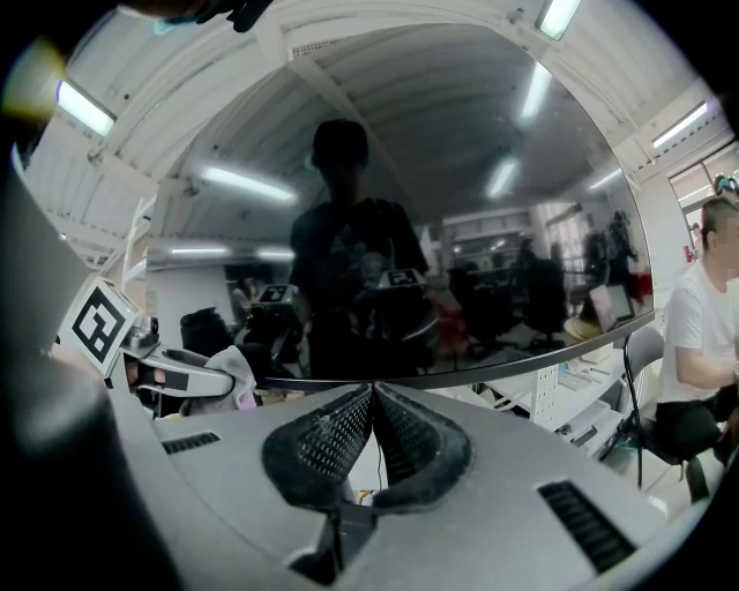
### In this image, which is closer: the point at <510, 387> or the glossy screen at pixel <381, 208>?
the glossy screen at pixel <381, 208>

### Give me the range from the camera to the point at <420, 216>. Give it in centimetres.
14.5 cm

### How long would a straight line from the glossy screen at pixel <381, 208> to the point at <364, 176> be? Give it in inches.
1.6 in

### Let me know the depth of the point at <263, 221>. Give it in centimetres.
18.2 cm

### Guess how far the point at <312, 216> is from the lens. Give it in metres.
0.166 m

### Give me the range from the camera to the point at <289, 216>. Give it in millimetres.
173 mm

